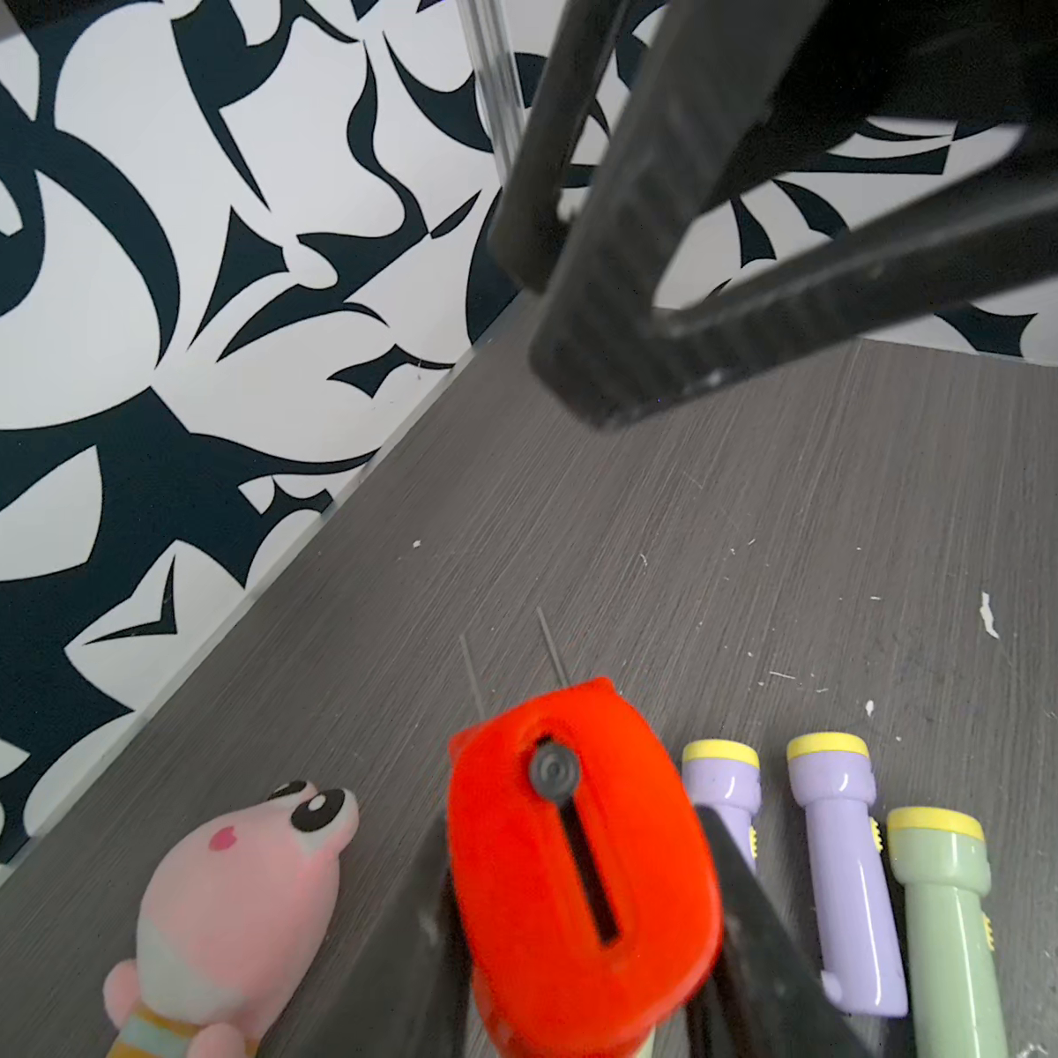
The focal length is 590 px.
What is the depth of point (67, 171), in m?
0.383
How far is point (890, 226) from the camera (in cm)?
6.8
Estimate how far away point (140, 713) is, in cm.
49.3
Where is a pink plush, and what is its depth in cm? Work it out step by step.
Position in the image: (238, 901)
Edge pixels: (147, 887), (310, 960)
Size in pixels = sqrt((310 - 147)^2 + (960 - 887)^2) = 179 px
True size ≈ 9.3 cm
Distance = focal length * true size / size in pixels = 590 * 9.3 / 179 = 30.7 cm
